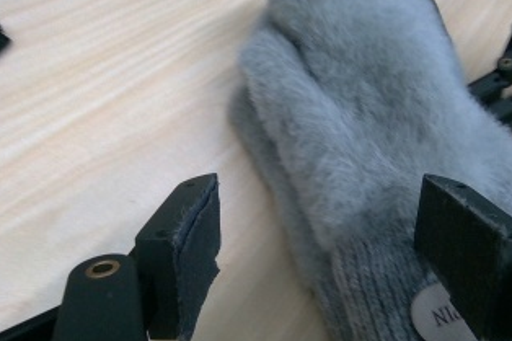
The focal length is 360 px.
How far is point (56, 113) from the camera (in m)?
0.167
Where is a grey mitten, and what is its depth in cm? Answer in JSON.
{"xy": [359, 116], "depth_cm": 15.9}
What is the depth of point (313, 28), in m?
0.166
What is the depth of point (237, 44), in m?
0.221
